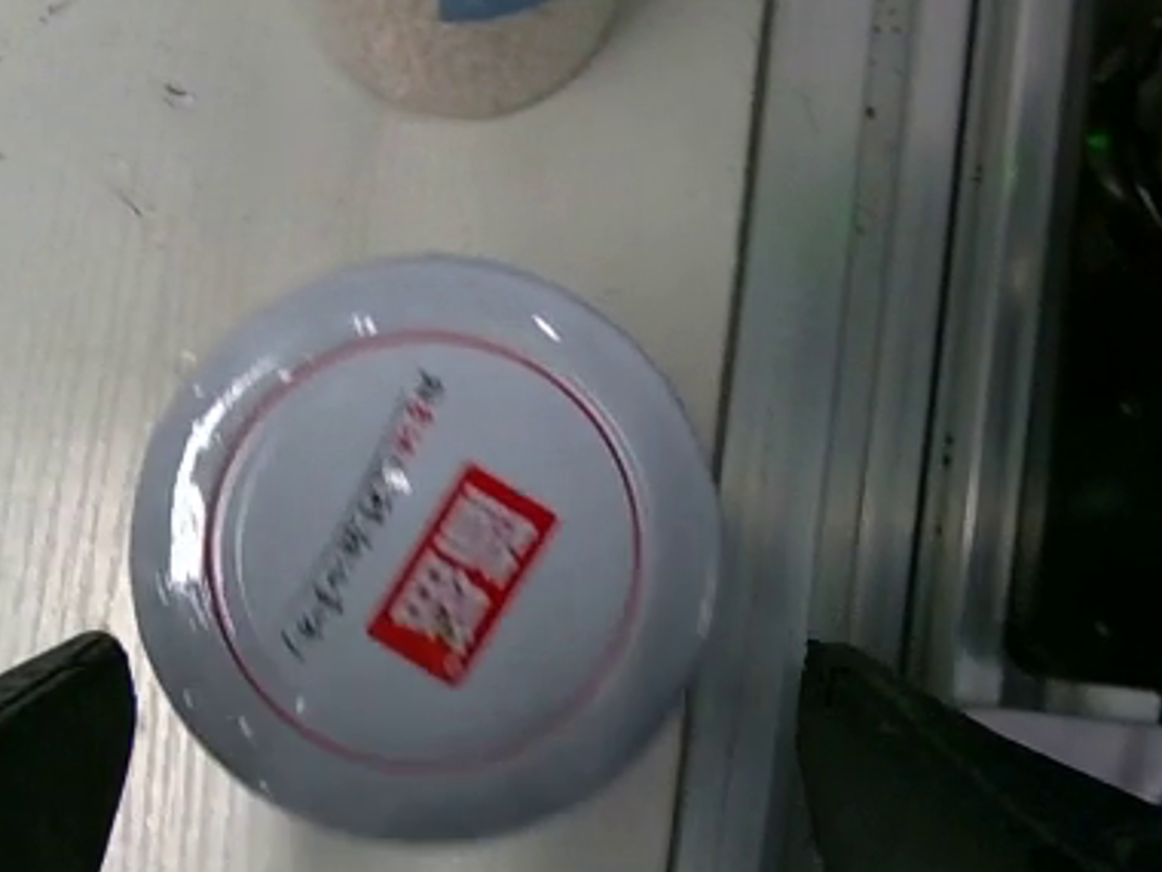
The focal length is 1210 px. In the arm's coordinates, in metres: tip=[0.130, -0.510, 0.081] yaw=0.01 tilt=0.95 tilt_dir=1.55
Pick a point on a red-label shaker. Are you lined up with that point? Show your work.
Red-label shaker: at (426, 546)
Going straight down, the gripper lands at: (459, 666)
Gap right in the image ≈ -0.003 m
Gap up in the image ≈ 0.013 m
Image right, in the arm's axes = (cos(yaw), sin(yaw)) = (cos(0.01), sin(0.01)) = (1.000, 0.010)
Image up, in the arm's axes = (-sin(yaw), cos(yaw)) = (-0.010, 1.000)
Move = gap right × image right + gap up × image up = -0.003 × (1.000, 0.010) + 0.013 × (-0.010, 1.000) = (-0.003, 0.013) m
Target = tip + move = (0.130, -0.510) + (-0.003, 0.013) = (0.127, -0.497) m
Distance to move = √((-0.003)² + 0.013²) = 0.013 m
Lined up (within 0.02 m)? 0.013 < 0.02, so yes
